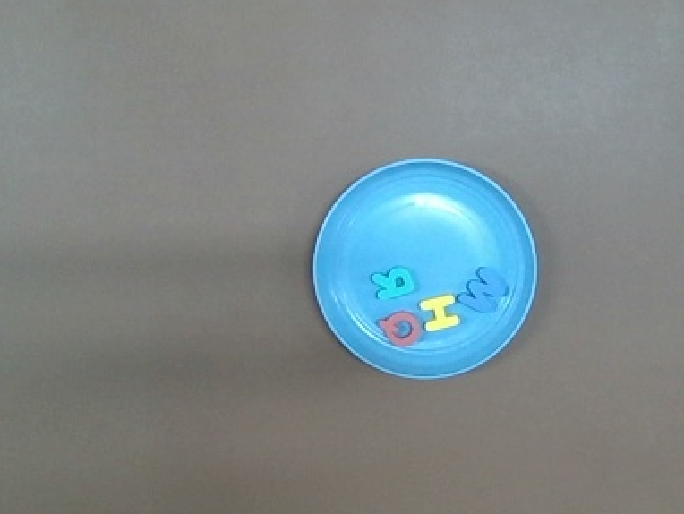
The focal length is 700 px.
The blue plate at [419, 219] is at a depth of 62 cm.
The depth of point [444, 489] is 66 cm.
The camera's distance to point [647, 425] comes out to 63 cm.
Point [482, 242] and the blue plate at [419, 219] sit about 6 cm from each other.
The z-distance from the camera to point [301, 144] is 63 cm.
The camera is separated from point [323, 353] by 66 cm.
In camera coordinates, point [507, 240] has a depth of 61 cm.
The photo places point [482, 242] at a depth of 61 cm.
